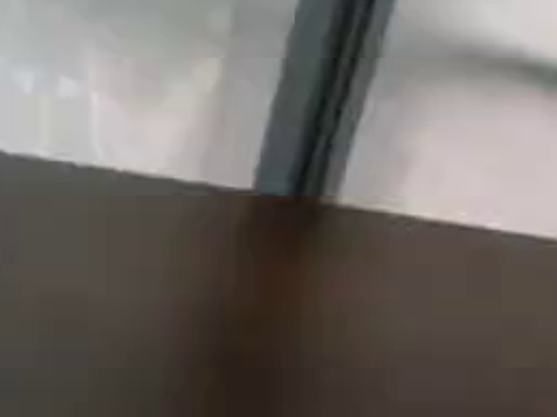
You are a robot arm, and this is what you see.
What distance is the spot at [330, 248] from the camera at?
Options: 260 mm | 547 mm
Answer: 547 mm
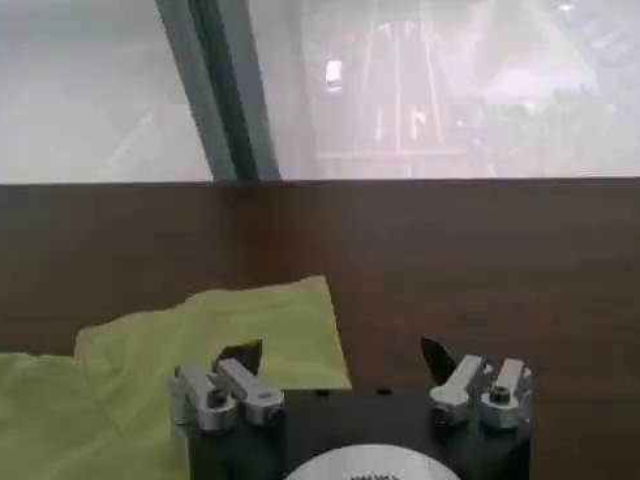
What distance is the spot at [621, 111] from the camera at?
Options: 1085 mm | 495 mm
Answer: 495 mm
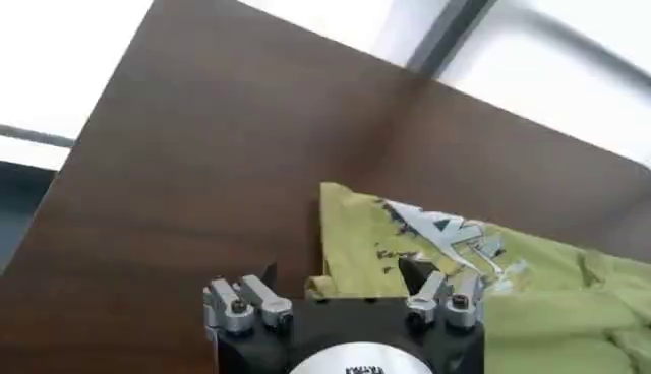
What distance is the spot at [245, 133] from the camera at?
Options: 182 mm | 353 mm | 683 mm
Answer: 353 mm
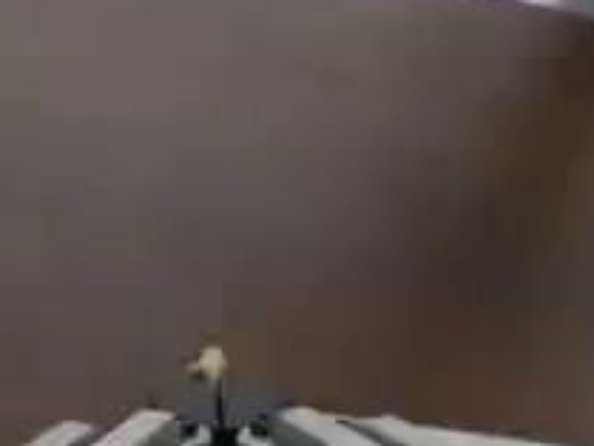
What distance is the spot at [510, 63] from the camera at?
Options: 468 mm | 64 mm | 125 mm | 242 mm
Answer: 468 mm
